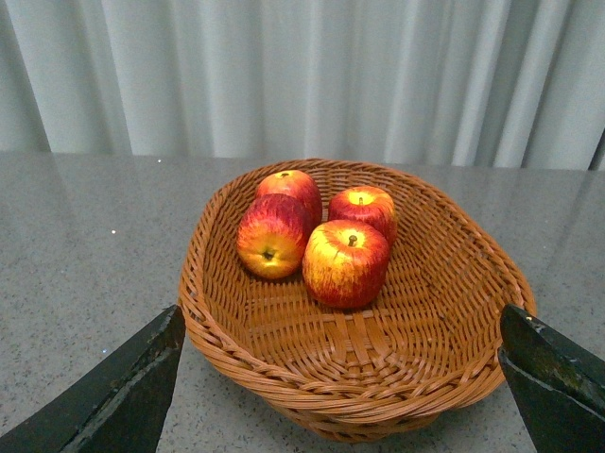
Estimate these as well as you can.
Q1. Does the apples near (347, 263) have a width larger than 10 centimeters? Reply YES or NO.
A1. NO

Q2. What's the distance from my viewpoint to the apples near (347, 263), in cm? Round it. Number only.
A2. 28

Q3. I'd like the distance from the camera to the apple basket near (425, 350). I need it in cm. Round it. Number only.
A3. 27

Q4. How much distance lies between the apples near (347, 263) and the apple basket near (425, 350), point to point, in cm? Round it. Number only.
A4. 8

